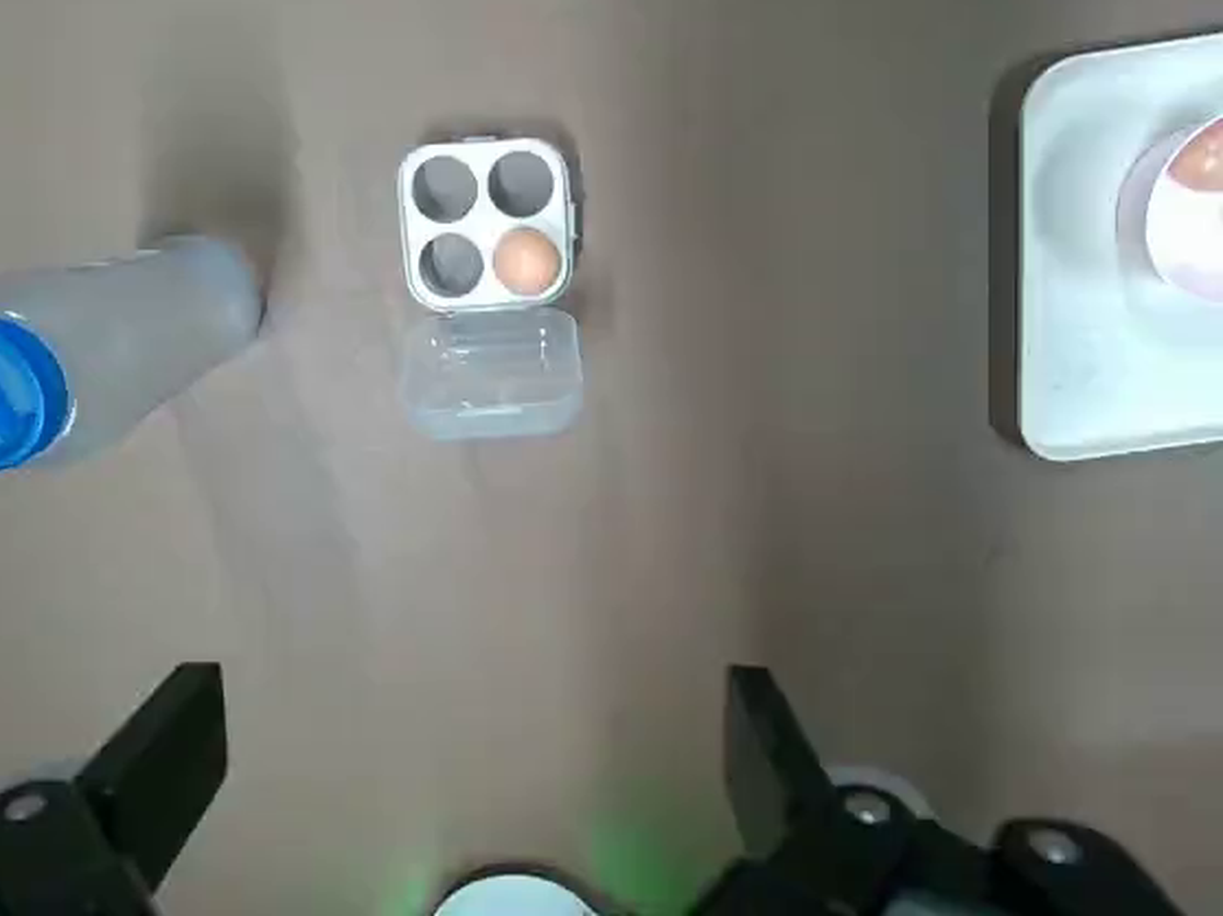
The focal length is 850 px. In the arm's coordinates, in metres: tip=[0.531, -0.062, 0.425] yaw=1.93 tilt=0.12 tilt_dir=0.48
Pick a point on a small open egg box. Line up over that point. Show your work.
Small open egg box: pixel (489, 237)
Spot straight below the gripper: (513, 333)
Error right in the picture ≈ -0.014 m
Error up in the picture ≈ 0.057 m
Picture right, in the arm's axes = (cos(yaw), sin(yaw)) = (cos(1.93), sin(1.93)) = (-0.352, 0.936)
Picture up, in the arm's axes = (-sin(yaw), cos(yaw)) = (-0.936, -0.352)
Move = error right · picture right + error up · picture up = -0.014 · (-0.352, 0.936) + 0.057 · (-0.936, -0.352) = (-0.048, -0.033) m
New position = tip + move = (0.531, -0.062) + (-0.048, -0.033) = (0.483, -0.095) m
Distance to move = √((-0.048)² + (-0.033)²) = 0.058 m
Lined up before the move (within 0.02 m)? 0.058 ≥ 0.02, so no
